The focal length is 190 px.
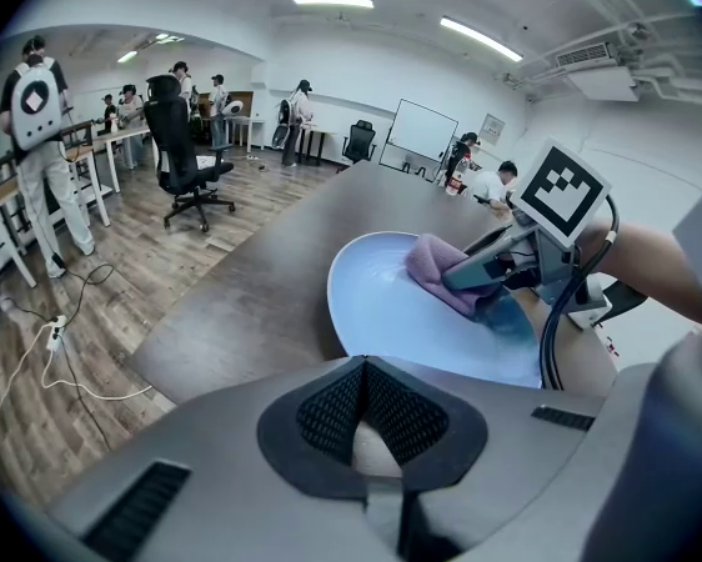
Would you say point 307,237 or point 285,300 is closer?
point 285,300

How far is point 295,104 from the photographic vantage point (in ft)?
8.573

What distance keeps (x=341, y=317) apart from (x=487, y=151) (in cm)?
497.6

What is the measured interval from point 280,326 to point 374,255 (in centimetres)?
14.1

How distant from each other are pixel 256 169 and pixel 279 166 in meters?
0.507

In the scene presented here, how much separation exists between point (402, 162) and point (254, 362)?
431.1 centimetres

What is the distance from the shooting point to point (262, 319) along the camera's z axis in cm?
16.1

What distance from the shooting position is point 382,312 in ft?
0.630

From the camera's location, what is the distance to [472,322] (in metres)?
0.206

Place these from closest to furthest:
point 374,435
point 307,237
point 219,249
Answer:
point 374,435
point 307,237
point 219,249

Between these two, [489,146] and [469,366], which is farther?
[489,146]

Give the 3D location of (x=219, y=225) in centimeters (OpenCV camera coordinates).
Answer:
(-119.5, -48.2, 148.7)

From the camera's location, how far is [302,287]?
0.198m

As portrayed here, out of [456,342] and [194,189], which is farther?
[194,189]

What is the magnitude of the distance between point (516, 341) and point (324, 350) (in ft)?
0.720

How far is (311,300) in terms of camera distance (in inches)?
7.44

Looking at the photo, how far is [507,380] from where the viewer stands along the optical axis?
144mm

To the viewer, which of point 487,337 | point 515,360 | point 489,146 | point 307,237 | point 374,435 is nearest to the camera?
point 374,435

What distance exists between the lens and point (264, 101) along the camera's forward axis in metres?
3.230

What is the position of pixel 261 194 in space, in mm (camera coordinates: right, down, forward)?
(-1128, -1066, 2114)

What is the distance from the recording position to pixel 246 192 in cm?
204.8

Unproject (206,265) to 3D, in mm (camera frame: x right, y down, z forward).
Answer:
(-1009, -94, 1155)

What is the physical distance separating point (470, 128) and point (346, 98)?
8.870 ft
